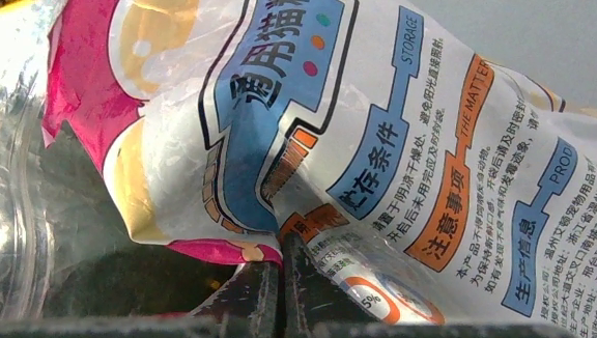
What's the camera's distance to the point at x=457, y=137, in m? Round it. 0.12 m
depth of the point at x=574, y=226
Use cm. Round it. 14 cm
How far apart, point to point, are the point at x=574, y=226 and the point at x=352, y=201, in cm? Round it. 8 cm
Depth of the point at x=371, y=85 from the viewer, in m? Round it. 0.11 m
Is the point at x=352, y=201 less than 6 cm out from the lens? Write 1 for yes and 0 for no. 0
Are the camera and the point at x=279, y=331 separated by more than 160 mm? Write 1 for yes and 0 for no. 0
